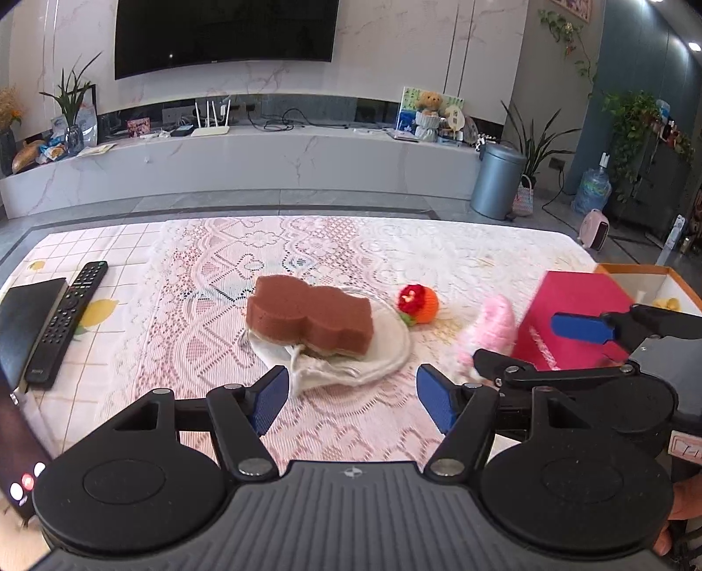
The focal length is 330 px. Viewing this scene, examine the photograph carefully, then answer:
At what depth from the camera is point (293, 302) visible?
0.293m

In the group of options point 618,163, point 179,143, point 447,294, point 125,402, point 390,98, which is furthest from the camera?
point 618,163

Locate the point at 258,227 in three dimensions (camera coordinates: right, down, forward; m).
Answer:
(-0.145, -0.106, 0.490)

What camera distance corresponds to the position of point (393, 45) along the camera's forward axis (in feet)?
4.586

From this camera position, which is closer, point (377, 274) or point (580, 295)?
point (580, 295)

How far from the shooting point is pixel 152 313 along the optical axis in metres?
0.328

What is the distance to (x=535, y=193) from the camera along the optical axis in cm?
212.6

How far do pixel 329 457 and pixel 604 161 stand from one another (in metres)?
2.795

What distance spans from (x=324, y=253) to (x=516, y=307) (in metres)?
0.274

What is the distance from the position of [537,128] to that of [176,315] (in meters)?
2.397

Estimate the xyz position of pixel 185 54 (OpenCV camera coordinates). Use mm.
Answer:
(-847, -1228, 1173)

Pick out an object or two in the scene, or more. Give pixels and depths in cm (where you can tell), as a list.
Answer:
- brown sponge (309,314): 28.7 cm
- small orange-and-red knitted ball (419,301): 33.8 cm
- remote control (66,323)
- lace cloth (334,246)

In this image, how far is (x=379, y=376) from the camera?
293 mm

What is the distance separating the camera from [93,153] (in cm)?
124.3

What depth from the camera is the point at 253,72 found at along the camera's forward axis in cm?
140.2

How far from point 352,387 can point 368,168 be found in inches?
60.47

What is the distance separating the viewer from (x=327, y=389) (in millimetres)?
283

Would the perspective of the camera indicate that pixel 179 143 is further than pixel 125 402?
Yes
